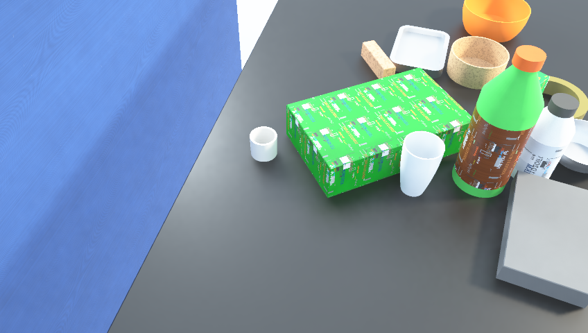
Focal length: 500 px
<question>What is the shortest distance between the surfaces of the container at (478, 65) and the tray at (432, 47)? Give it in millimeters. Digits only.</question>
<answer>5</answer>
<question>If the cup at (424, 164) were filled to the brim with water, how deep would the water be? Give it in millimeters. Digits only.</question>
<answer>68</answer>
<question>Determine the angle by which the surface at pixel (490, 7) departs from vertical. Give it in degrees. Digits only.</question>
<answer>19</answer>
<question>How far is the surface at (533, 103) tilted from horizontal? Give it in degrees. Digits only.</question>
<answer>61</answer>
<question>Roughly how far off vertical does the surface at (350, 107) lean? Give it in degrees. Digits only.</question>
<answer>90</answer>
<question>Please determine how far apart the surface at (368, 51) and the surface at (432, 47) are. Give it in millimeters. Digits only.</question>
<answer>121</answer>
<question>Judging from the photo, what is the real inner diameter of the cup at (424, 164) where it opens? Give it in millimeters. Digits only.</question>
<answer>45</answer>
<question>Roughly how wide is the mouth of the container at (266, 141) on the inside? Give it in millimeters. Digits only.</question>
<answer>30</answer>
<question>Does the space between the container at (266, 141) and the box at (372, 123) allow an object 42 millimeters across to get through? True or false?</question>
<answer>false</answer>
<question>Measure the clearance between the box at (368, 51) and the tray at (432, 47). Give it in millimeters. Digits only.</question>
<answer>10</answer>
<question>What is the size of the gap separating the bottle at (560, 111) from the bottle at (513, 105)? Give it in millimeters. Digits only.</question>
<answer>10</answer>
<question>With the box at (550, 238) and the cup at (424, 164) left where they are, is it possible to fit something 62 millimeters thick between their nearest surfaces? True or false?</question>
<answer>true</answer>
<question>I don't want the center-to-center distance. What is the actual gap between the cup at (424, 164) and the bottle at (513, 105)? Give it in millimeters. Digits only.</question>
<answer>34</answer>
